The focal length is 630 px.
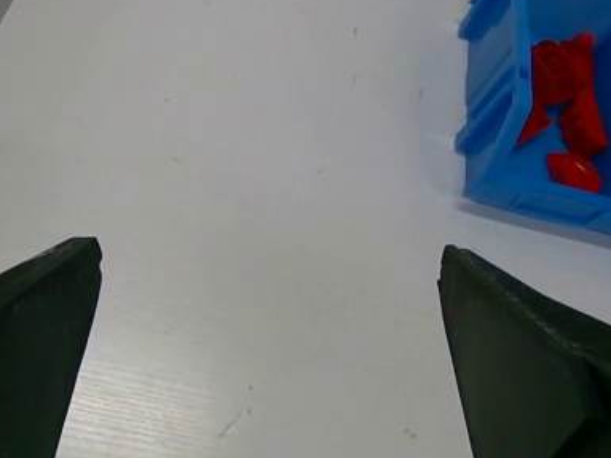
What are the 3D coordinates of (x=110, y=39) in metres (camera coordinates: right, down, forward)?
(-0.166, -0.162, 0.520)

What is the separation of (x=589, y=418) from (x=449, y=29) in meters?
0.593

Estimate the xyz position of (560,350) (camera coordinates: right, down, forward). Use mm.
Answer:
(34, 16, 85)

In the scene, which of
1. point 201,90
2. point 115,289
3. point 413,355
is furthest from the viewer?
point 201,90

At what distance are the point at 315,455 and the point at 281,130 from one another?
0.835ft

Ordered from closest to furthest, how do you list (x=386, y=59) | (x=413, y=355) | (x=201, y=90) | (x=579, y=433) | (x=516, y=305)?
1. (x=579, y=433)
2. (x=516, y=305)
3. (x=413, y=355)
4. (x=201, y=90)
5. (x=386, y=59)

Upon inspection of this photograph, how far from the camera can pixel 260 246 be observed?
1.579 ft

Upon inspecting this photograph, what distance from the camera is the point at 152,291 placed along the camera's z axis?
44.9 cm

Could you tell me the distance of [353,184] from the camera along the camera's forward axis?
0.521m

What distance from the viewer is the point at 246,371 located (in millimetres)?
444

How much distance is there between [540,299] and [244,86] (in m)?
0.454

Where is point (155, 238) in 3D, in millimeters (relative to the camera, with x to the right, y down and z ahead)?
(-111, 7, 464)

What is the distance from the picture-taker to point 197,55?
1.752ft

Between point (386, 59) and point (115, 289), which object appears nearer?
point (115, 289)

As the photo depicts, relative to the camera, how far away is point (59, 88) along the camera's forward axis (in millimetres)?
492

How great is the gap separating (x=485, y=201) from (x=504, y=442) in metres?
0.433

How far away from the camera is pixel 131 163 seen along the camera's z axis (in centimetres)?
48.2

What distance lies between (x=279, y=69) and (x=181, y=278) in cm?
21.1

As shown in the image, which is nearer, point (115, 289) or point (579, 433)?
point (579, 433)

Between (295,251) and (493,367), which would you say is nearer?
(493,367)

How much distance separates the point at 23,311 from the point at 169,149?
39.8 centimetres

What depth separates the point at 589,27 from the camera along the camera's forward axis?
616 mm

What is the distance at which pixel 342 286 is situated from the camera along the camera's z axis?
1.589 ft
